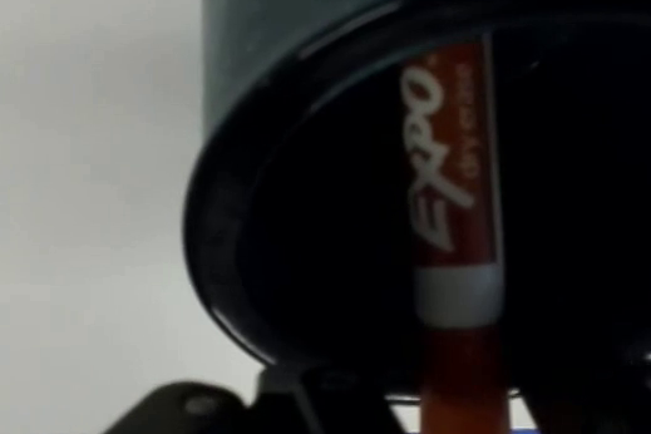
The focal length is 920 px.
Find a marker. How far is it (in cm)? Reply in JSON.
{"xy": [447, 79], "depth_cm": 16.0}
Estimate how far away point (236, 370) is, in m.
0.335
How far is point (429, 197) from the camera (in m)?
0.164
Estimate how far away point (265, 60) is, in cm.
12.9
